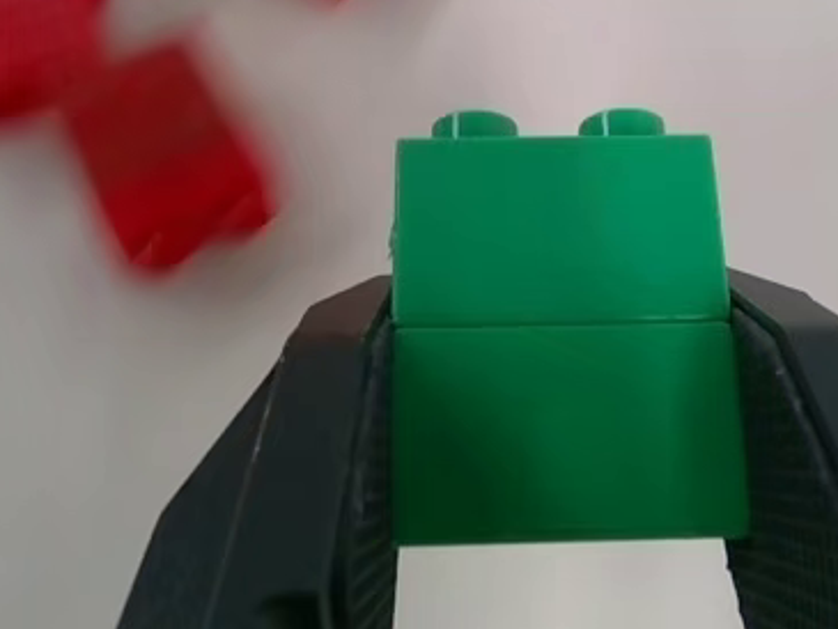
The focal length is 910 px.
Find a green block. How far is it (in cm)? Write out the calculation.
Position in the image: (531, 432)
Endpoints: (567, 328), (571, 537)
Apparent span = √((571 − 567)² + (537 − 328)²) = 209 px
True span ≈ 1.8 cm
Distance = focal length × true span ÷ apparent span = 910 × 1.8 ÷ 209 = 7.8 cm
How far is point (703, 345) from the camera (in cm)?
8.4
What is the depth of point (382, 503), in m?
0.074
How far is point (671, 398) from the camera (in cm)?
8.2
